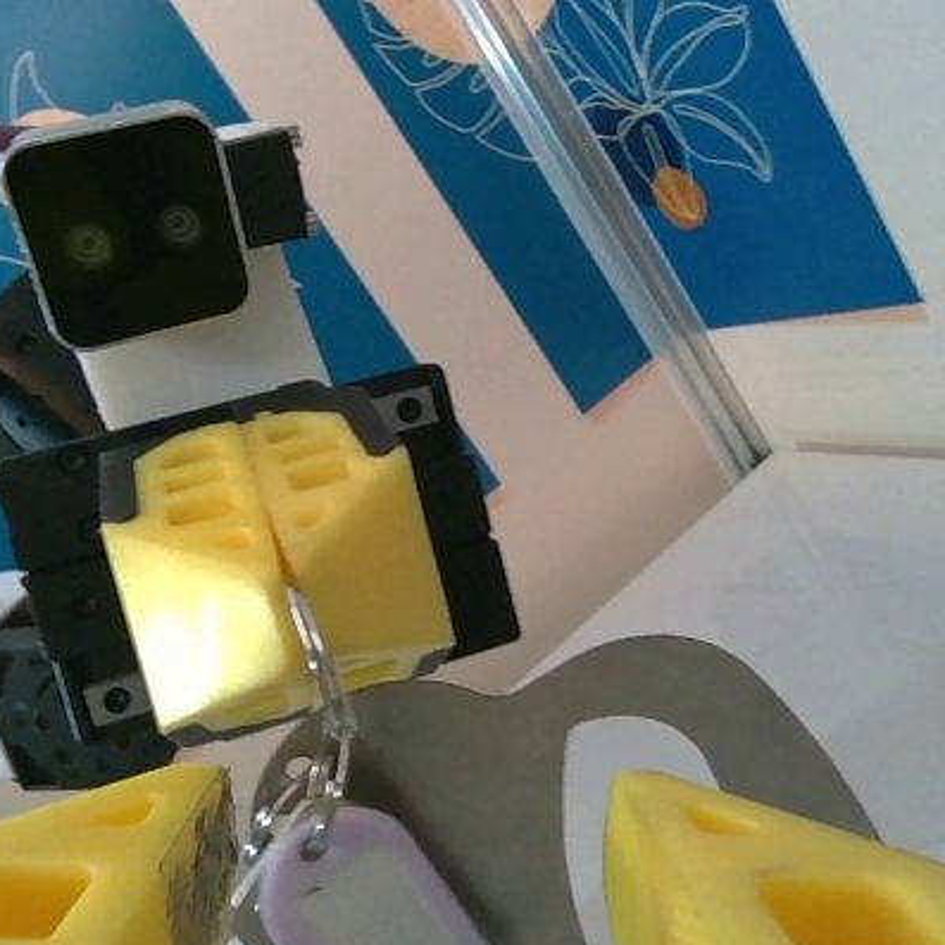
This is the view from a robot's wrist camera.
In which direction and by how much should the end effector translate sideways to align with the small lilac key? Left by 0.7 cm.
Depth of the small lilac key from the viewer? Roughly 11.8 cm.
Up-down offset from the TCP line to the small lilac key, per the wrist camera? Down by 3.1 cm.
